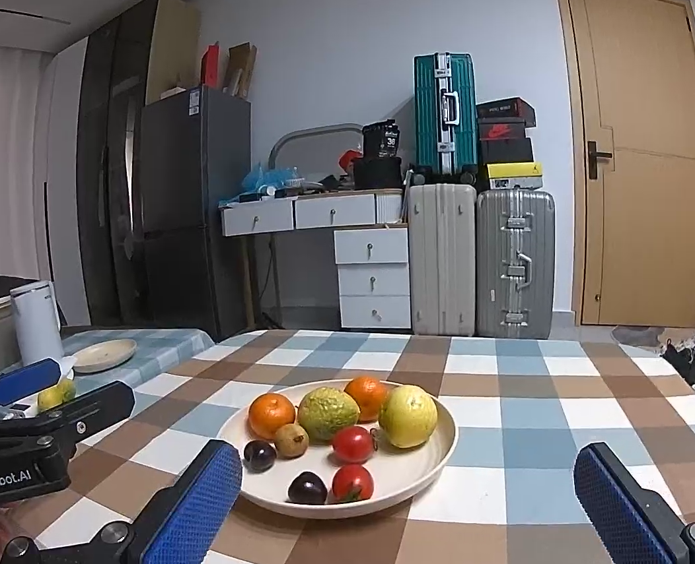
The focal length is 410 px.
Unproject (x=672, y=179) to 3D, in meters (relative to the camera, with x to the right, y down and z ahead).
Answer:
(1.836, -0.681, 1.747)

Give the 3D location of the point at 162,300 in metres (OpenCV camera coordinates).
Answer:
(-1.135, 0.081, 2.294)

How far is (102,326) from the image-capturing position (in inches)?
105.30

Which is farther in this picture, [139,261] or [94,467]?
[139,261]

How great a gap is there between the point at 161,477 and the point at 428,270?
1.619m

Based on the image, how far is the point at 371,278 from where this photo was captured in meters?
1.906

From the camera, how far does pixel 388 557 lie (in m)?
0.197

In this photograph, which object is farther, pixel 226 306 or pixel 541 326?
pixel 226 306

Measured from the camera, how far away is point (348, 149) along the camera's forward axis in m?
2.280

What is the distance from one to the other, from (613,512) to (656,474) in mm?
247

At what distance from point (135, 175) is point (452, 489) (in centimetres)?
267.6

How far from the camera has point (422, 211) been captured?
176.7cm

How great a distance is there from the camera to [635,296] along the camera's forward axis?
194.6 centimetres

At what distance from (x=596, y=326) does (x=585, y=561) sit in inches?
89.95

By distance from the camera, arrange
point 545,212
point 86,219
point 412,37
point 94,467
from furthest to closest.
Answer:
point 86,219 → point 412,37 → point 545,212 → point 94,467

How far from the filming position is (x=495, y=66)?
1978mm

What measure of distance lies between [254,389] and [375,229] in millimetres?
1457

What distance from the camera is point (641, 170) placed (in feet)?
5.933

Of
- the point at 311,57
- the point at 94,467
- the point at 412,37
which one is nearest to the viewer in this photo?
the point at 94,467

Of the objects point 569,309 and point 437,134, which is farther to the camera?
point 569,309

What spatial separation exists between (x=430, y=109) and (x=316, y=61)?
3.319ft

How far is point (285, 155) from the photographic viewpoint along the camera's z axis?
240.7 centimetres

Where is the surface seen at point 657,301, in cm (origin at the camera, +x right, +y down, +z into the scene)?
(182.6, 6.1, 189.8)
